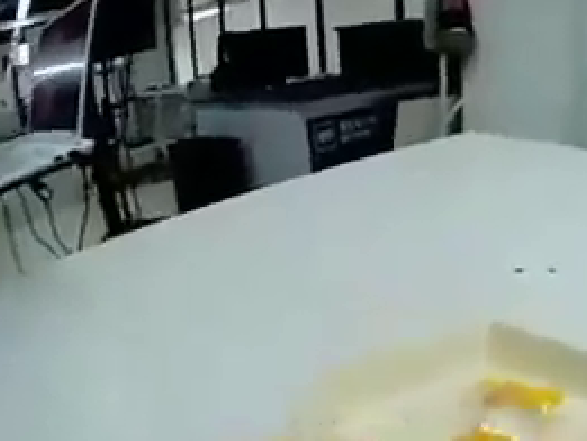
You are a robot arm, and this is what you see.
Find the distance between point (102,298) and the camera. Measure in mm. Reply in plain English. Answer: The camera is separated from point (102,298) by 484 millimeters.
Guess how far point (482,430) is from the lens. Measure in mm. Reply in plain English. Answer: From the lens, point (482,430) is about 219 millimeters away.
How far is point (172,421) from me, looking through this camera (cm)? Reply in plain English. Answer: Relative to the camera, point (172,421) sits at a depth of 29.5 centimeters.
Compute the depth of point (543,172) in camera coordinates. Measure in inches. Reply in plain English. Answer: From the lens, point (543,172) is about 29.0 inches away.
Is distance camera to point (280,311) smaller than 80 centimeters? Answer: yes
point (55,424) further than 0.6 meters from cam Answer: no
